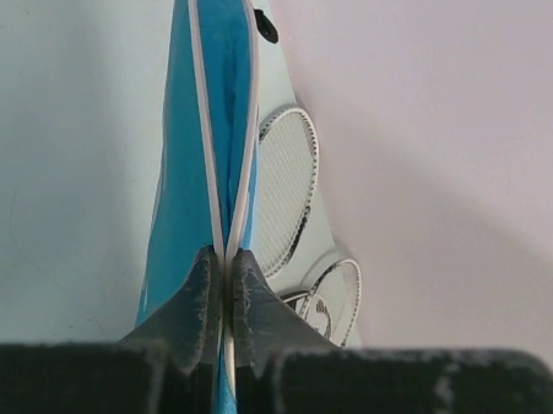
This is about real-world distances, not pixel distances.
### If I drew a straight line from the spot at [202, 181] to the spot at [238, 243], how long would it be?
Around 2.5 centimetres.

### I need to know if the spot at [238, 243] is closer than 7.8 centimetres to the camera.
No.

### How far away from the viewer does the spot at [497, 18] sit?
Around 47.8 centimetres.

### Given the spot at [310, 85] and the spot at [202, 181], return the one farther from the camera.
The spot at [310, 85].

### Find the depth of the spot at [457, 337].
Around 89.8 centimetres.

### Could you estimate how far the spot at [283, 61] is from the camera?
Around 60.8 centimetres.

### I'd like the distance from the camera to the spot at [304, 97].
Around 65.4 centimetres.

